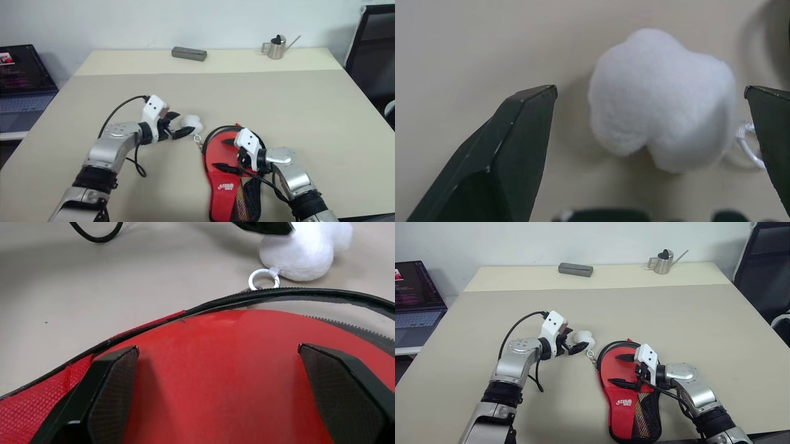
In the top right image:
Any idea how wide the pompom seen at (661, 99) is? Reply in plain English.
Just about 58 millimeters.

